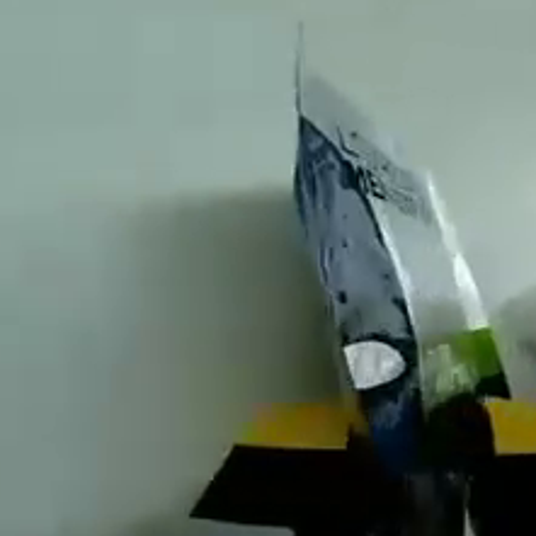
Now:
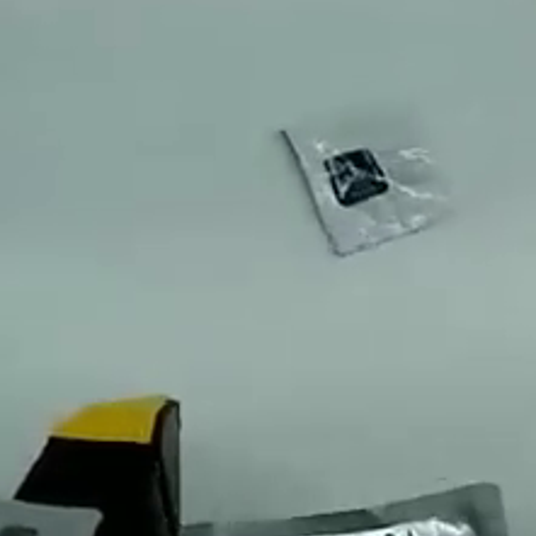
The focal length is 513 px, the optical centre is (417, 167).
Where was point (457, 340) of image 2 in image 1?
[408, 57]
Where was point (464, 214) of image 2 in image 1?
out of view
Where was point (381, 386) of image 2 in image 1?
[356, 67]
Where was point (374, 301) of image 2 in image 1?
[348, 8]
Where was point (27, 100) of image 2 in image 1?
out of view
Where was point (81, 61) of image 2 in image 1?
out of view
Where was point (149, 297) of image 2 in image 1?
out of view
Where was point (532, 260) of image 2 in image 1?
[456, 31]
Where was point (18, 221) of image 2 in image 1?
out of view
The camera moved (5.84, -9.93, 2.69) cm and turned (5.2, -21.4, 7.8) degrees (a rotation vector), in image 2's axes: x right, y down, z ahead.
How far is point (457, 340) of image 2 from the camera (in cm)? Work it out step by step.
In image 1: (408, 57)
Lens distortion: too large to triangulate
Estimated depth ≈ 18.7 cm
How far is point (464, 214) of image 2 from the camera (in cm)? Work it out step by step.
In image 1: out of view, so can't triangulate
Estimated depth ≈ 22.3 cm
